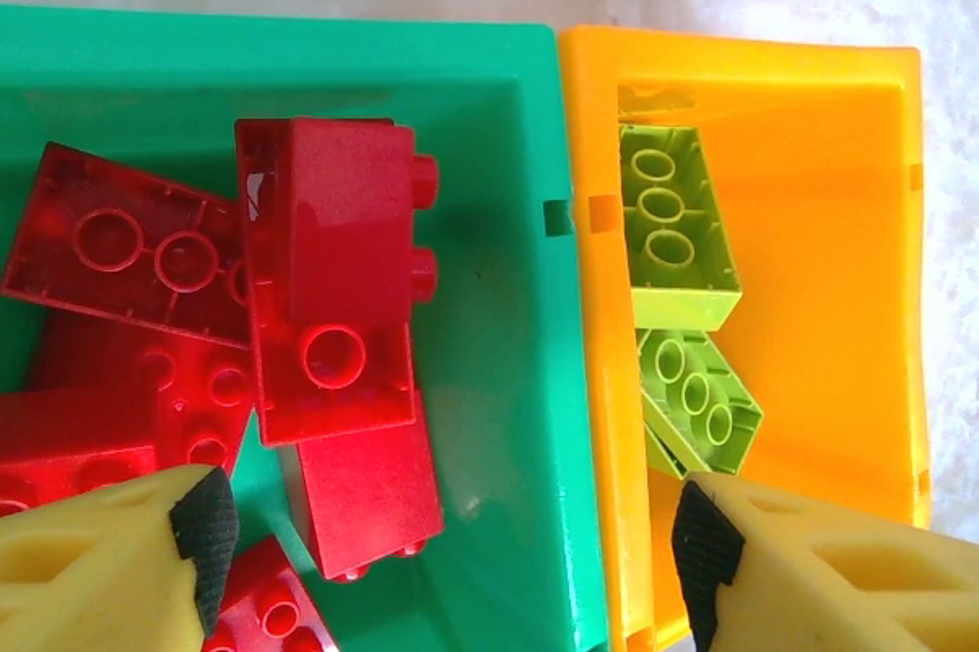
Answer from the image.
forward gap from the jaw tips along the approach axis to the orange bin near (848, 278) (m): 0.099
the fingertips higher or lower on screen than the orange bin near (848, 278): lower
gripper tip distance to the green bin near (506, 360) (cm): 4.0
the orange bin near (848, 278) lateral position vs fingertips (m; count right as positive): 0.117
